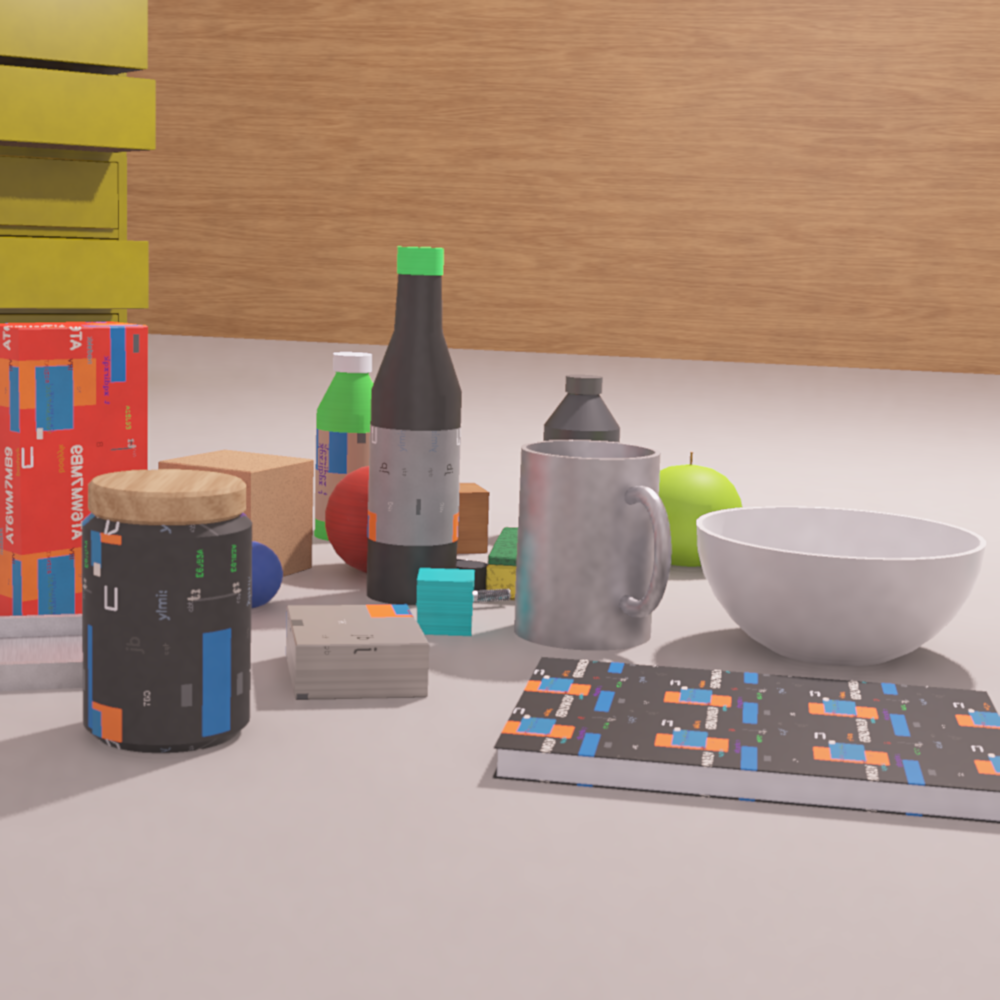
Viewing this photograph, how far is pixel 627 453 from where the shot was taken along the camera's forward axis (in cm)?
99.5

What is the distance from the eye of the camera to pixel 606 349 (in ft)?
10.930

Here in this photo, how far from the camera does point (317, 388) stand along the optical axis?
2434 millimetres

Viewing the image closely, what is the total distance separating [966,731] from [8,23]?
1721 mm

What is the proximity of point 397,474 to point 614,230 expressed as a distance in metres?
2.349

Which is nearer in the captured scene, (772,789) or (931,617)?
(772,789)

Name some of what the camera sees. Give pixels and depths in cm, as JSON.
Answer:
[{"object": "bowl", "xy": [838, 590], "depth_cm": 87.5}, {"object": "box", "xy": [356, 652], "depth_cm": 82.2}]

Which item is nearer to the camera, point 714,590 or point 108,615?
point 108,615

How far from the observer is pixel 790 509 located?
103.1 cm

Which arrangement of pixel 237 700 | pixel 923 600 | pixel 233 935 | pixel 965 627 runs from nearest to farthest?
pixel 233 935 → pixel 237 700 → pixel 923 600 → pixel 965 627

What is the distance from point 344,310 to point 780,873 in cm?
288.2

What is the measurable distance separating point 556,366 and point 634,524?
2.097 meters

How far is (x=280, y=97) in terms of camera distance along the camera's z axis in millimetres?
3362

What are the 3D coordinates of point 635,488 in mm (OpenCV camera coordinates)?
(79, -7, 923)

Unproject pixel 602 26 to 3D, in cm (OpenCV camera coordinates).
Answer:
(20.8, -96.3, 323.1)

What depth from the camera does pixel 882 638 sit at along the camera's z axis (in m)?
0.895

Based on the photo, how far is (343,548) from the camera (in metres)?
1.103

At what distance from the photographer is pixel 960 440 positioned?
6.770 feet
